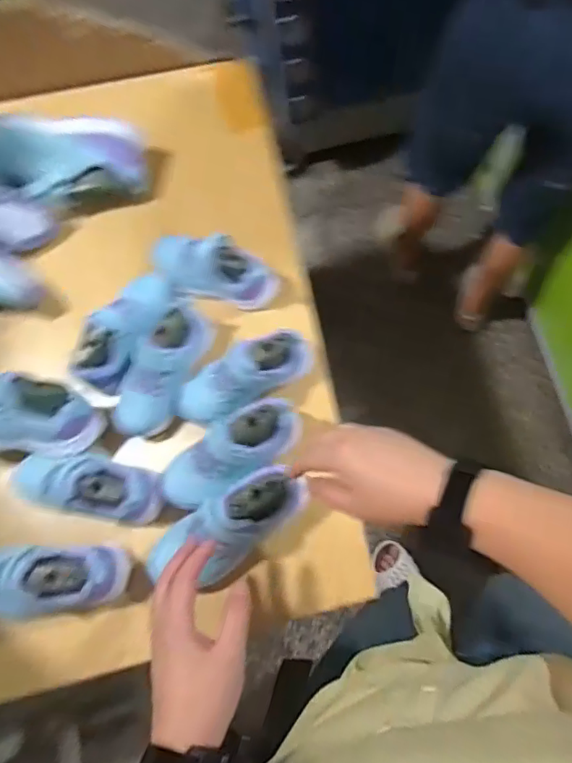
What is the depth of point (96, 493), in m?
0.541
